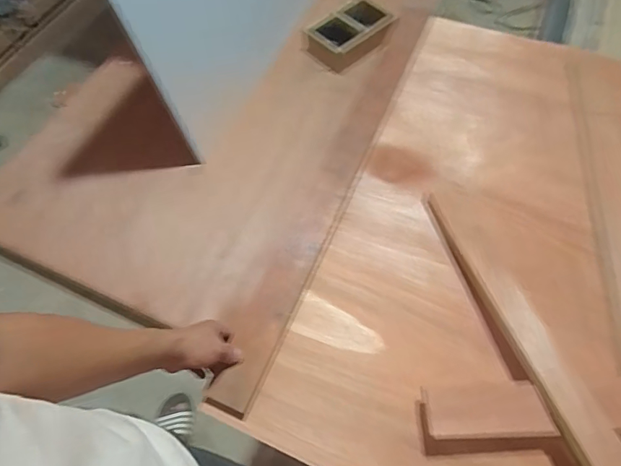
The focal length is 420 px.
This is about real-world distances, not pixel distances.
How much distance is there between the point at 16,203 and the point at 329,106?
50.91 inches

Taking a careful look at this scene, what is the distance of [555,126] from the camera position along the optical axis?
86.1 cm

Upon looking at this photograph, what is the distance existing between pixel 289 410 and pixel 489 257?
41.3 centimetres

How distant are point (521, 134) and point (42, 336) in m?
0.886

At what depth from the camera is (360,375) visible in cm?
64.7

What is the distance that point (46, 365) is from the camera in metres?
0.421

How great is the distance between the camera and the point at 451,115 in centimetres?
89.0

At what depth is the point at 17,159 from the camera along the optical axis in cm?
174.9

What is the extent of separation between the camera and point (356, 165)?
81.4 centimetres

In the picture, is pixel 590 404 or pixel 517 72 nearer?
pixel 590 404

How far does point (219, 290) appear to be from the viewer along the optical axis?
1.416m

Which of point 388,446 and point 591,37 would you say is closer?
point 388,446

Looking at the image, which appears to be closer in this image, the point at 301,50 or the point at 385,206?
the point at 385,206

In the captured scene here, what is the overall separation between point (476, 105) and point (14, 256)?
63.05 inches

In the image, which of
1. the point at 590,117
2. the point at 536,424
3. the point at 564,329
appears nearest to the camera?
the point at 536,424

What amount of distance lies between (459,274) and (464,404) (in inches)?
8.58

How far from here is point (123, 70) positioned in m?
1.888

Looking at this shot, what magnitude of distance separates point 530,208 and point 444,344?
32.6 centimetres

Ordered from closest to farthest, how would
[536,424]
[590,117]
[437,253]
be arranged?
1. [536,424]
2. [437,253]
3. [590,117]

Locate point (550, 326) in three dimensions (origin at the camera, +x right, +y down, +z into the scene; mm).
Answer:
(369, 144, 647)

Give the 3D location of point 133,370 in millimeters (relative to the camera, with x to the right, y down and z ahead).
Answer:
(-219, 170, 527)

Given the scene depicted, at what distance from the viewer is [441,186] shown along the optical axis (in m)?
0.791

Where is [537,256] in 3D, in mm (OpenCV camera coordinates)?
(390, 40, 722)
